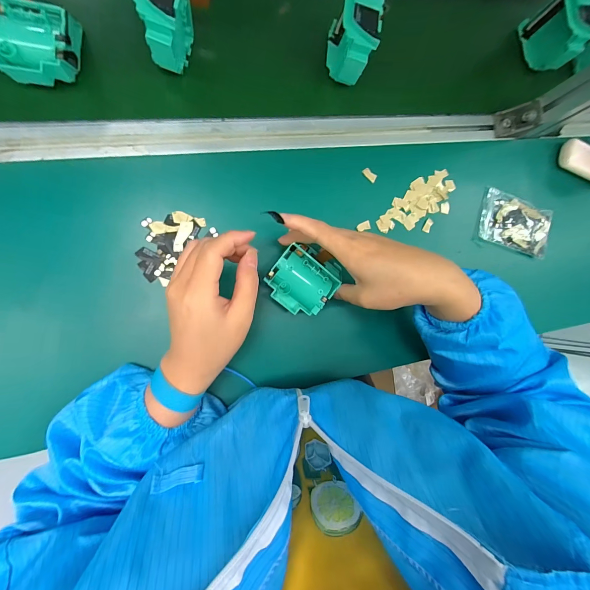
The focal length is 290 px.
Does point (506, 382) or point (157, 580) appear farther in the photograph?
point (506, 382)

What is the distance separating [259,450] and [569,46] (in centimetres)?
62.3

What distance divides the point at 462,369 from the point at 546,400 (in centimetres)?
7.3

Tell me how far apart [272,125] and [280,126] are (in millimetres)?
10

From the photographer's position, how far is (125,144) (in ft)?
1.068

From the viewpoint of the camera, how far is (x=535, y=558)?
0.577 feet

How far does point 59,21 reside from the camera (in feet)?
0.928

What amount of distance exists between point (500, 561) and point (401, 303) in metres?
0.178

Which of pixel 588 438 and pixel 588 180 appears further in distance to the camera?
pixel 588 180

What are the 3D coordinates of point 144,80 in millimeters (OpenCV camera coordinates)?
(-182, -258, 353)

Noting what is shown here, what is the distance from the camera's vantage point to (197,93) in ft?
1.225

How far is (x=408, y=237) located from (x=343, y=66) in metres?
0.222

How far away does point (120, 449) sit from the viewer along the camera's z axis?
0.255 m

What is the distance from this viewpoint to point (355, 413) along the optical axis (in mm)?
270

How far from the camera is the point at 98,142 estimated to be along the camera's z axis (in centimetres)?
31.9

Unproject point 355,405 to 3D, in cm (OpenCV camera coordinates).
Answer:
(5.7, 10.5, 27.8)

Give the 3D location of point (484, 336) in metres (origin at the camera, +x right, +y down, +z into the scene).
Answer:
(0.176, 0.038, 0.274)

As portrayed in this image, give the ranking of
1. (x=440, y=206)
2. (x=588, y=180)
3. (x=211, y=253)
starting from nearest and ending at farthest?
(x=211, y=253)
(x=440, y=206)
(x=588, y=180)

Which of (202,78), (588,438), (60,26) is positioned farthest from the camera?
(202,78)

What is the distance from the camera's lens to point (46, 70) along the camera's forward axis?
0.283 meters

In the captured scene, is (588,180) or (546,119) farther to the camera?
(588,180)

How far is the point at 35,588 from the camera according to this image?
0.190 metres

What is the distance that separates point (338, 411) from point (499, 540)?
0.431ft
